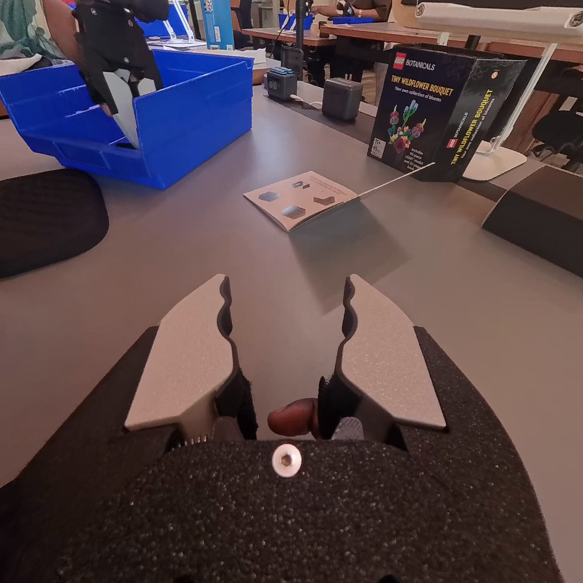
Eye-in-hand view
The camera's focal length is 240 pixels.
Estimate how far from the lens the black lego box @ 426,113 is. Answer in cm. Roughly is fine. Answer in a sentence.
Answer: The black lego box @ 426,113 is at a depth of 32 cm.
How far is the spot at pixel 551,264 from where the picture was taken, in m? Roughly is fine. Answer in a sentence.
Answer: In camera coordinates, the spot at pixel 551,264 has a depth of 0.25 m.
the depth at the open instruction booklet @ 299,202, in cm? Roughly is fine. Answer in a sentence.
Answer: The range from the camera to the open instruction booklet @ 299,202 is 31 cm.
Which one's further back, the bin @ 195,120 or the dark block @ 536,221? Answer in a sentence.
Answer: Between the bin @ 195,120 and the dark block @ 536,221, the object deeper in the scene is the bin.
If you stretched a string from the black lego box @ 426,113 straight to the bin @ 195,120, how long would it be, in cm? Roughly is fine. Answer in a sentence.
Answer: The 3D distance between the black lego box @ 426,113 and the bin @ 195,120 comes to 30 cm.
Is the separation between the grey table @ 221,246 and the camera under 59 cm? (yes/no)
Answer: Yes.
